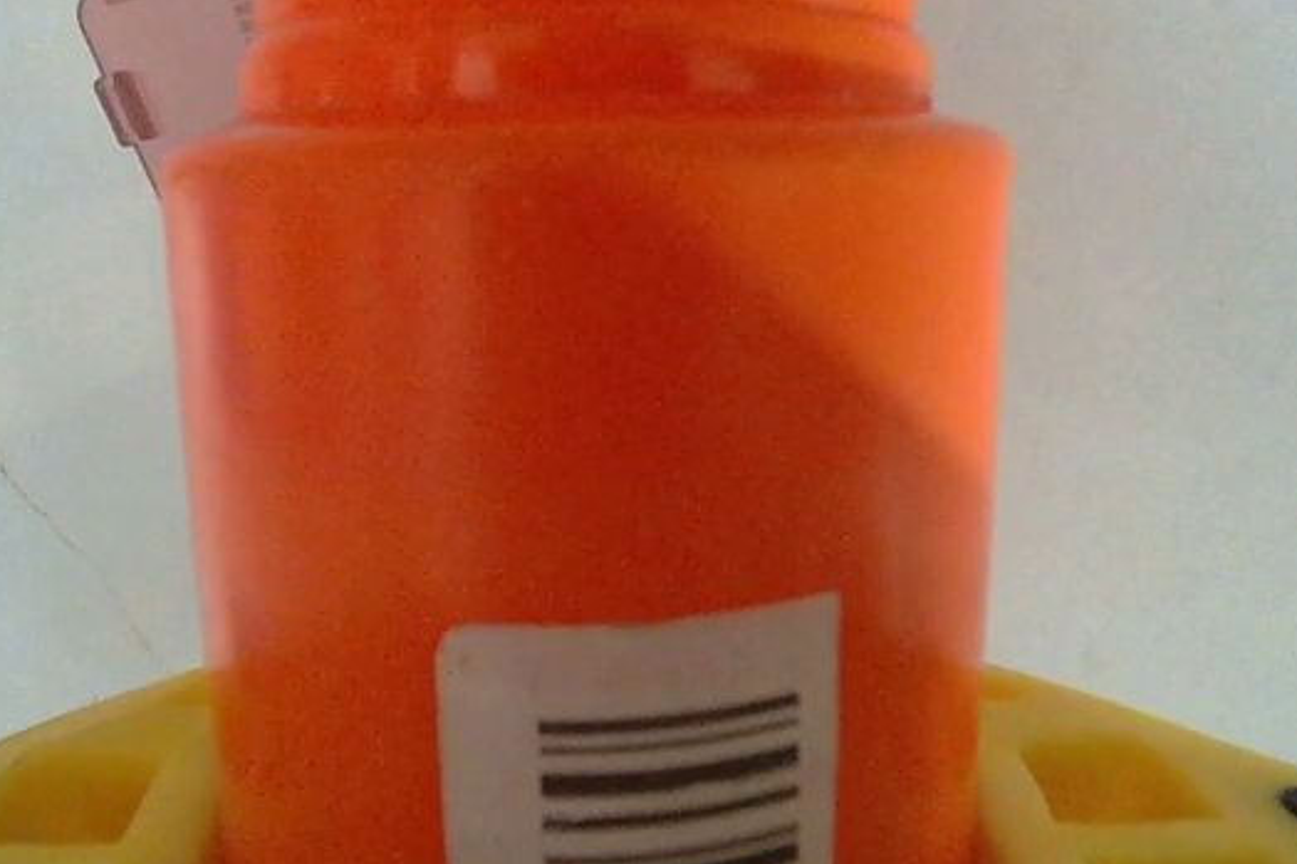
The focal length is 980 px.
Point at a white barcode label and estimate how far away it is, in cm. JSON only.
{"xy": [639, 773], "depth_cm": 5.5}
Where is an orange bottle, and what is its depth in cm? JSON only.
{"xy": [585, 248], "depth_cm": 5.1}
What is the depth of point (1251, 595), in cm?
12.1
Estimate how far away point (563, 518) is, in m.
0.053
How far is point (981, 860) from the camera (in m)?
0.062
